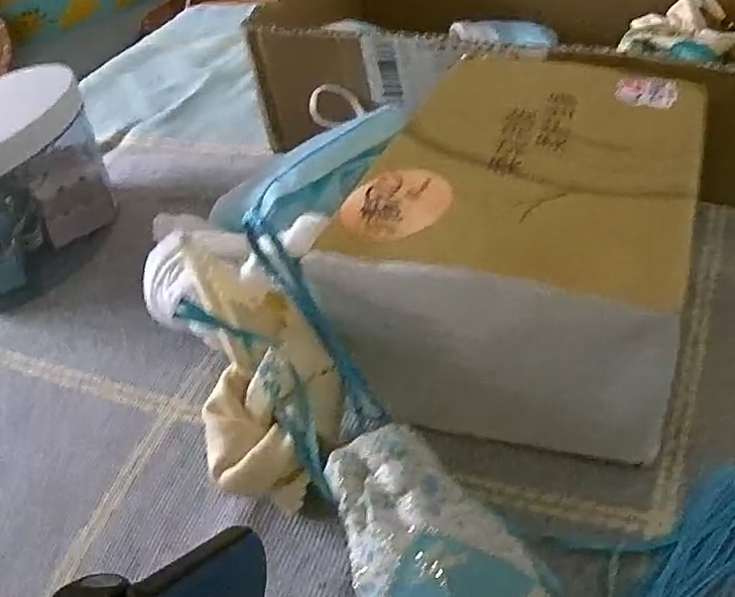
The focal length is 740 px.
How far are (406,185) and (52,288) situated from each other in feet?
0.596

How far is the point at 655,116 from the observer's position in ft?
0.730

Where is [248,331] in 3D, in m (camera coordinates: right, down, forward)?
(-0.031, 0.008, 0.193)

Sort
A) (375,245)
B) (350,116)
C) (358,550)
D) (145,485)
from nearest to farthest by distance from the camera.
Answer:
(358,550) → (375,245) → (145,485) → (350,116)

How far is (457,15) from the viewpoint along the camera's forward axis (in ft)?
1.321

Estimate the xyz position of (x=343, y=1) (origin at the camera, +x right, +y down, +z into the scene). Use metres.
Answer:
(-0.018, -0.162, 0.391)

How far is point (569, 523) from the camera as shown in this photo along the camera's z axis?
0.603 ft

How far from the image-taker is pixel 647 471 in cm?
19.1

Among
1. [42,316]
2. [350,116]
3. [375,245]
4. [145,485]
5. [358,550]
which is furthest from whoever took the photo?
[350,116]

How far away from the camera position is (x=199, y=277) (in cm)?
20.0

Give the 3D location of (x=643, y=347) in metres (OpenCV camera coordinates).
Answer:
(0.064, 0.011, 0.166)

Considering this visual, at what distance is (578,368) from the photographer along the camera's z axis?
177 mm

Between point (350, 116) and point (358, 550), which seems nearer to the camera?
point (358, 550)

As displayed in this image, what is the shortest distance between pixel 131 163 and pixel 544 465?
277 mm

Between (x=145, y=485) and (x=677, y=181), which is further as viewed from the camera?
(x=145, y=485)

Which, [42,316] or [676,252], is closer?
[676,252]

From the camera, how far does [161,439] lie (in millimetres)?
231

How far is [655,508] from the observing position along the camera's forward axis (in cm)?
18.2

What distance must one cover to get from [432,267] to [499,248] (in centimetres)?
1.7

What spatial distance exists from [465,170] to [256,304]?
0.222 ft

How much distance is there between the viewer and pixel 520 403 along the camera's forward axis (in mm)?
192

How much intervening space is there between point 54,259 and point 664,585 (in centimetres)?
28.3

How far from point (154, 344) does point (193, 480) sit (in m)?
0.068
